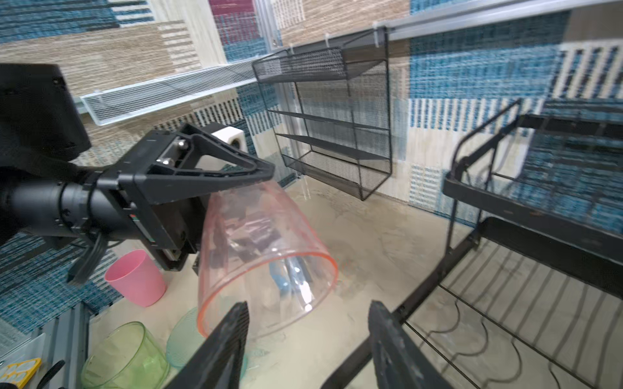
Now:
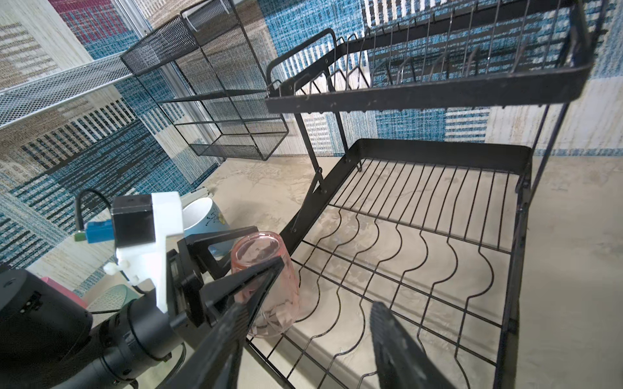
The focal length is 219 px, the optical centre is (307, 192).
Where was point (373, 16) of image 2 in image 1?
[567, 86]
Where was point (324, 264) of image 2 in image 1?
hidden
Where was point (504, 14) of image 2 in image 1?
out of view
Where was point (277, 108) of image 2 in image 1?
[462, 195]
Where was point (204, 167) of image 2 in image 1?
[283, 174]
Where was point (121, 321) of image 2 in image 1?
moved
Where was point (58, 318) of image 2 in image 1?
moved
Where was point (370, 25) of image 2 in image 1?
[557, 96]
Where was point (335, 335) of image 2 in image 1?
out of view
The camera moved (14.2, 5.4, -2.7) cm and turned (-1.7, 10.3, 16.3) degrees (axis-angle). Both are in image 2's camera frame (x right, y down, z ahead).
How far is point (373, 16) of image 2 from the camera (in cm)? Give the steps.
In image 1: (567, 86)
Lens distortion: small, but non-square pixels can throw off triangulation
Estimated depth ≈ 39.9 cm
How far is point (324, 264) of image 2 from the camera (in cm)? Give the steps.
In image 1: hidden, so can't triangulate
Estimated depth ≈ 36.8 cm
